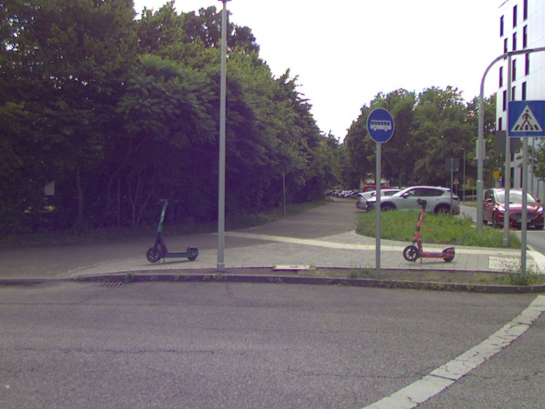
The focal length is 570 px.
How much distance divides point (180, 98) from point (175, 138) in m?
1.27

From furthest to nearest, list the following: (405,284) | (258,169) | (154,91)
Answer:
(258,169) → (154,91) → (405,284)

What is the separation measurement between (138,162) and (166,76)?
113 inches

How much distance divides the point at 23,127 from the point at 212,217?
338 inches

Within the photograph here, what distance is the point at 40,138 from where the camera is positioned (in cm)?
1439

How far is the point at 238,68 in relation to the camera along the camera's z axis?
1790cm

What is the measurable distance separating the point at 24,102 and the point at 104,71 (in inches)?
91.7

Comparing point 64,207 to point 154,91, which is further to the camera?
point 64,207

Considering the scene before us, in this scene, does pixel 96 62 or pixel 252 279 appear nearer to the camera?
pixel 252 279

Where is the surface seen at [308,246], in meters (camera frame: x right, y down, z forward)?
(0.85, 0.98, 13.94)

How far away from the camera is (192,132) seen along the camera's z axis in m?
16.3

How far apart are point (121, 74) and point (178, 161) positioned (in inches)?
147

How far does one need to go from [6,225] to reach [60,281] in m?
7.16

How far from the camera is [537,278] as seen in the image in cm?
957

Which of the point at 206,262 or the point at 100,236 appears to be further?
the point at 100,236

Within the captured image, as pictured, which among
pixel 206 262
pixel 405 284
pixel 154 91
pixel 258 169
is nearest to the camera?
pixel 405 284

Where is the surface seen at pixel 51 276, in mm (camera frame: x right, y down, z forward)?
(-4031, 1253, 10024)

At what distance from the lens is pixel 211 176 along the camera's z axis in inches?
784

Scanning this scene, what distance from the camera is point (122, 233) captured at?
1614cm

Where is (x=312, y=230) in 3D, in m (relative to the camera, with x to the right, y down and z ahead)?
(1.21, 0.76, 17.96)

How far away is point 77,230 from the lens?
1649 cm

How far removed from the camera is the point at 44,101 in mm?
14673

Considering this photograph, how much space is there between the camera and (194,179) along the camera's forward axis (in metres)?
19.3
